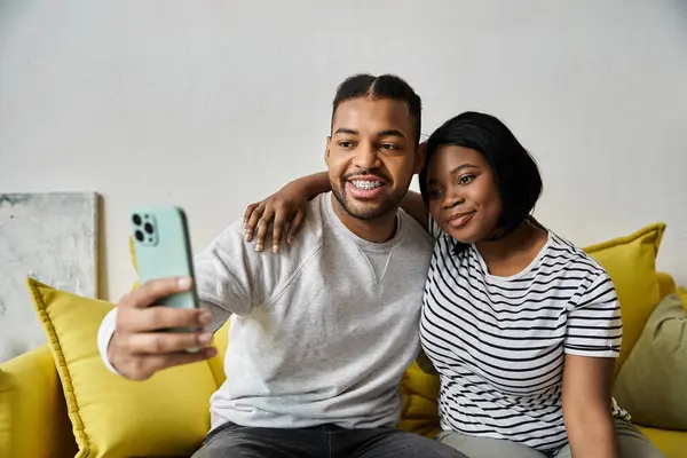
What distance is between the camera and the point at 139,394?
1456 mm

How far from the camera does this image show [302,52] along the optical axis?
6.35ft

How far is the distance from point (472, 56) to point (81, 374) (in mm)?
1406

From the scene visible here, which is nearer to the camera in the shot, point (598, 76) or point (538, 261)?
point (538, 261)

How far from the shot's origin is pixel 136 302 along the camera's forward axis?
0.83 meters

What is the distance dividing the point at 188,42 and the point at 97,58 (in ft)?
0.90

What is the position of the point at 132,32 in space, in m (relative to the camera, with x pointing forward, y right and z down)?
(1.91, -0.64, -0.59)

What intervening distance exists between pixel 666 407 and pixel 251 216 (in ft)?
3.73

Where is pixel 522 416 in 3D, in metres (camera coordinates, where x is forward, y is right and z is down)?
(1.25, 0.35, 0.37)

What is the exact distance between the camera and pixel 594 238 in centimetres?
199

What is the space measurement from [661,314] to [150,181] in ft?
4.94

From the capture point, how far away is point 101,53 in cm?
191

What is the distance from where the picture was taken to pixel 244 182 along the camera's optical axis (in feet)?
6.43

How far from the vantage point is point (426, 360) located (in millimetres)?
1488

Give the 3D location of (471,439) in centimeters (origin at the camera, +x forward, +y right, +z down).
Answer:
(127, 26, 42)

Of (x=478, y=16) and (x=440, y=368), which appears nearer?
(x=440, y=368)

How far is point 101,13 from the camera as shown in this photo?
1906 mm

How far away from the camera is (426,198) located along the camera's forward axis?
4.37 ft

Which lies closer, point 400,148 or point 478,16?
point 400,148

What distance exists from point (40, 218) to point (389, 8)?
1.23 m

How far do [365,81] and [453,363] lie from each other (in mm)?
597
